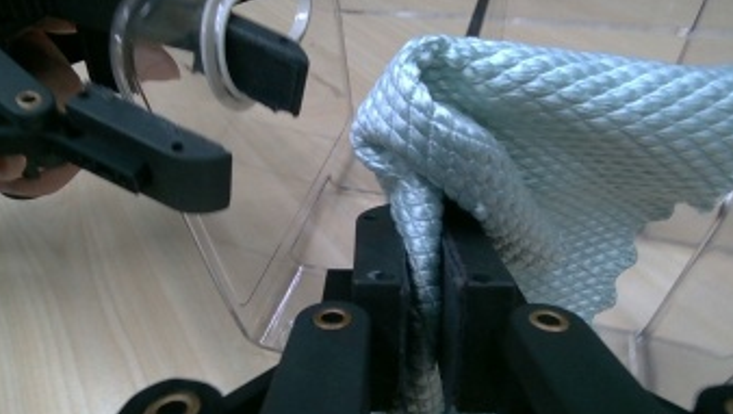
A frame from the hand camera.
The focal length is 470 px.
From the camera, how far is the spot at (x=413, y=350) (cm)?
8.4 centimetres

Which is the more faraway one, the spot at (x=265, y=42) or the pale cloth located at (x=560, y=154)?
the spot at (x=265, y=42)

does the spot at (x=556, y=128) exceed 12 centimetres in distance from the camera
no

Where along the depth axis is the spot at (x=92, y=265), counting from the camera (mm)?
248 millimetres

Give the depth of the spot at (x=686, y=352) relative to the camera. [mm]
191 millimetres

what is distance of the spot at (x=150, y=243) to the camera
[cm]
25.5 centimetres

